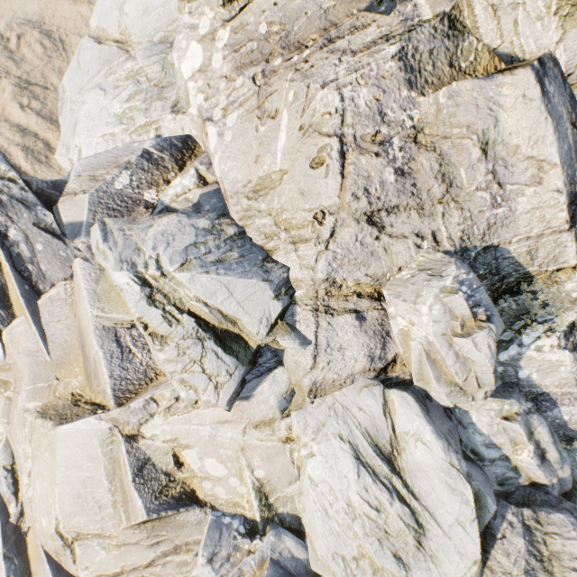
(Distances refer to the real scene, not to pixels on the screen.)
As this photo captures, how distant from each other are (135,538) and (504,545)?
1139 centimetres

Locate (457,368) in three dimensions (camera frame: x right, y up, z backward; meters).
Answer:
(4.41, -2.08, -7.52)

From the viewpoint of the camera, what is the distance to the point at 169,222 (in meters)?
8.77

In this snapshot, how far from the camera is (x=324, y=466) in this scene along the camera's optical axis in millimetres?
8375

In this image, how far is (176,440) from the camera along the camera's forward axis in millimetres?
9492

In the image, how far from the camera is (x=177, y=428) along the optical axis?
9453 millimetres

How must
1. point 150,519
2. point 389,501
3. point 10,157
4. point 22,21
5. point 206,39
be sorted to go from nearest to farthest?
point 389,501
point 206,39
point 150,519
point 10,157
point 22,21

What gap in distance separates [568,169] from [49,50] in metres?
29.7

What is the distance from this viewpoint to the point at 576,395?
8.53 m

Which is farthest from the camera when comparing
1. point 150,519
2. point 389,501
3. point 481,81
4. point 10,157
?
point 10,157

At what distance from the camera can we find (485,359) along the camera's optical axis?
7.23 metres

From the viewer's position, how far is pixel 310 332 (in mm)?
8492

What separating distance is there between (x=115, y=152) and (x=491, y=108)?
11126mm

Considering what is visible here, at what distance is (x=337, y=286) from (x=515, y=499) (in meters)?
8.04

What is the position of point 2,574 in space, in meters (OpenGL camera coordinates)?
(-10.18, -10.18, -10.26)

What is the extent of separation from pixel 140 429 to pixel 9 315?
591 centimetres

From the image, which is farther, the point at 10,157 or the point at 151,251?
the point at 10,157

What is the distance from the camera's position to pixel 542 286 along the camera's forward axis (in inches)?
326

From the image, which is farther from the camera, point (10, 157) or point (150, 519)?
point (10, 157)

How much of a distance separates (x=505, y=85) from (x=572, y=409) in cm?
930

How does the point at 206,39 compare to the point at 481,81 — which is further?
the point at 206,39

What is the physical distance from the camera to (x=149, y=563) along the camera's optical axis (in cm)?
1009

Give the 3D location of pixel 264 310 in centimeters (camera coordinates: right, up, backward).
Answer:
(-68, -63, -827)
